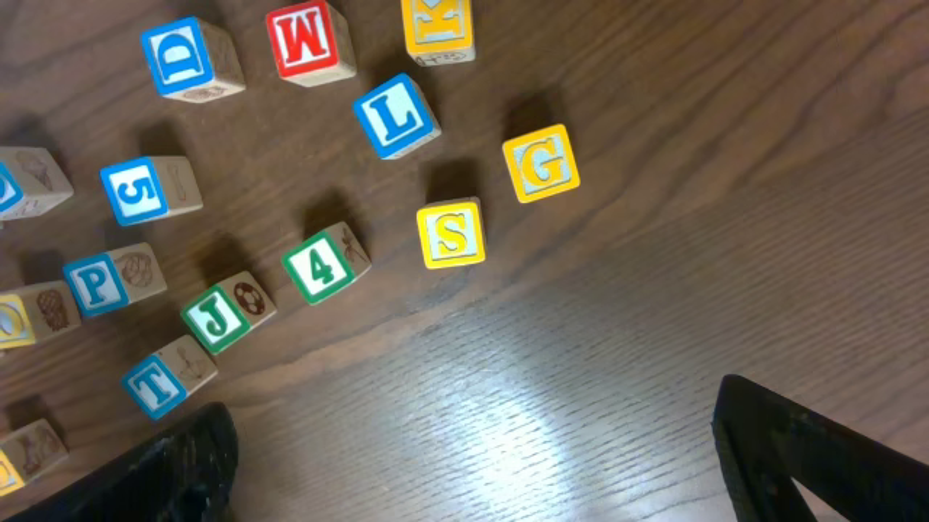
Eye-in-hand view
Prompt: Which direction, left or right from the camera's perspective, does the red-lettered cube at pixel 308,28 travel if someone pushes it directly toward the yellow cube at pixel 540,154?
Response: Right.

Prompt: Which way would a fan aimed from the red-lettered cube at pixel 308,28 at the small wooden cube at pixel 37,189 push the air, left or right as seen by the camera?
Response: Left.

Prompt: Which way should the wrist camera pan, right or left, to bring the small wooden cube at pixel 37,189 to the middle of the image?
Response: Left.

